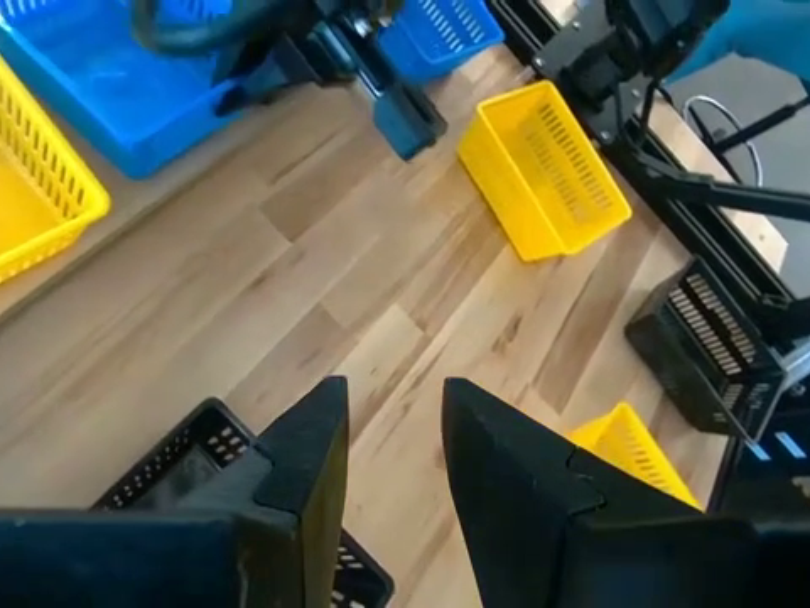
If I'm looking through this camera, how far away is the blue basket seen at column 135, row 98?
36.5cm

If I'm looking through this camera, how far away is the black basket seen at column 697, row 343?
56.3cm

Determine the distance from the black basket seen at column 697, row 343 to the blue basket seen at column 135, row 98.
56.9cm

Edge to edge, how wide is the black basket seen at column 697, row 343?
15.9cm

